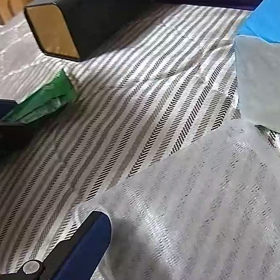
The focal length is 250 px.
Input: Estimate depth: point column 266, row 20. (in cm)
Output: About 9.2 centimeters.
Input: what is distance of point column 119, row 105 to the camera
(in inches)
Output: About 6.8 inches.
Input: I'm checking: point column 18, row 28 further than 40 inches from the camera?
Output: No.
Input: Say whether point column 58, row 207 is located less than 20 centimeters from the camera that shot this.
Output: Yes.
